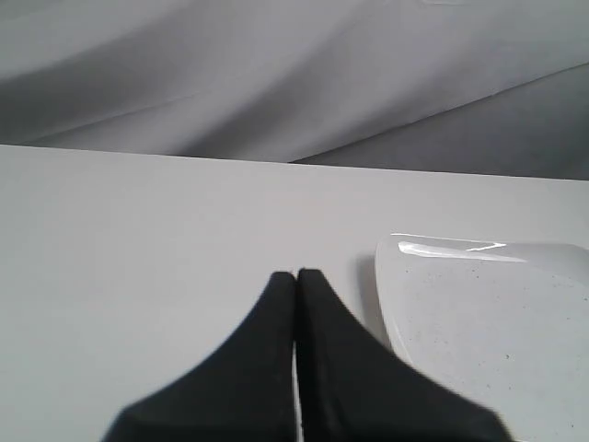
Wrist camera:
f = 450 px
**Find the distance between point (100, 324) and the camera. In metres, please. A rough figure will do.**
The depth is 0.38 metres.

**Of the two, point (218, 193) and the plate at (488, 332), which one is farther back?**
Point (218, 193).

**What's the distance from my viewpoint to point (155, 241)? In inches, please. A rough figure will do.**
It's roughly 19 inches from the lens.

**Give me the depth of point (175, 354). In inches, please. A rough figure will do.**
14 inches from the camera.

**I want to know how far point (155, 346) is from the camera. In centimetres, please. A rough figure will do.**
Somewhere near 36 centimetres.

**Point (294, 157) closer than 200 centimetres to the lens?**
Yes

